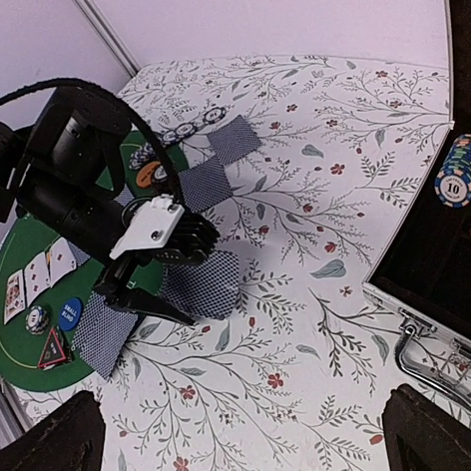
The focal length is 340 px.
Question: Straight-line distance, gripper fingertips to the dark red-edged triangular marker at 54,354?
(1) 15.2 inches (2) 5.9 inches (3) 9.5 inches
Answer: (1) 15.2 inches

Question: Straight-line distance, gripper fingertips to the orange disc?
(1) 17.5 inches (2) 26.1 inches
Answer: (1) 17.5 inches

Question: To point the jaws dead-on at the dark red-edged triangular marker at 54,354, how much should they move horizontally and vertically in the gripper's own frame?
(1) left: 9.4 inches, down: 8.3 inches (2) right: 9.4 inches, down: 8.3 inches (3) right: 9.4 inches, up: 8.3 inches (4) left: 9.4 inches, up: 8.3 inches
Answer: (1) left: 9.4 inches, down: 8.3 inches

